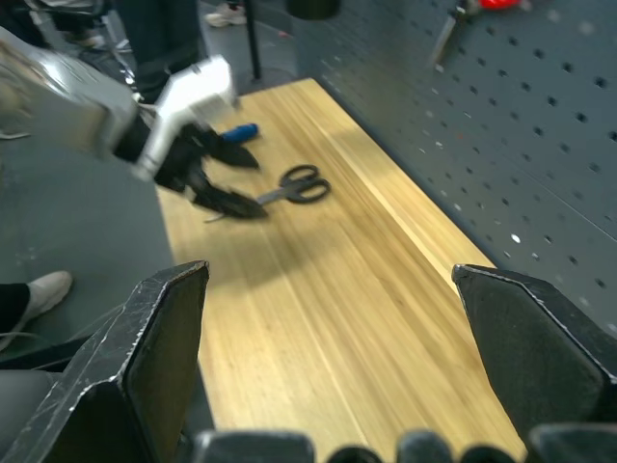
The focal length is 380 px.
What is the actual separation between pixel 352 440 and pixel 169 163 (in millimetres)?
260

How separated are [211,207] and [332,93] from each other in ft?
1.104

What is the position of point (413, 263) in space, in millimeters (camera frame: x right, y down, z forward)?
(106, 31, 372)

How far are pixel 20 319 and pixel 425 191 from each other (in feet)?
3.671

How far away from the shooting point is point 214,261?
1.245ft

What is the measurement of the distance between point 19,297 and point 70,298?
12.1 centimetres

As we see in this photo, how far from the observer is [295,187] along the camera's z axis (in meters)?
0.448

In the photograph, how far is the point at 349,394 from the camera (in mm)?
289

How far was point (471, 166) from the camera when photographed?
366mm

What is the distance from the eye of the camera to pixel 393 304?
342 mm

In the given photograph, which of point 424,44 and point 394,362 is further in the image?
point 424,44

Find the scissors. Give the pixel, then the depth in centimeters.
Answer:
(300, 182), 45.3 centimeters

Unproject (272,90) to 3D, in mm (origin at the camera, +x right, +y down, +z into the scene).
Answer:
(-53, -231, 618)

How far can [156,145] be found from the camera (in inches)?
12.26

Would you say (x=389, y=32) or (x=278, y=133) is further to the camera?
(x=278, y=133)

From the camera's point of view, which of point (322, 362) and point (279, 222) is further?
point (279, 222)

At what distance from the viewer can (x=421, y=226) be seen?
406 mm

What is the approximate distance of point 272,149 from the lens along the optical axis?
19.99 inches
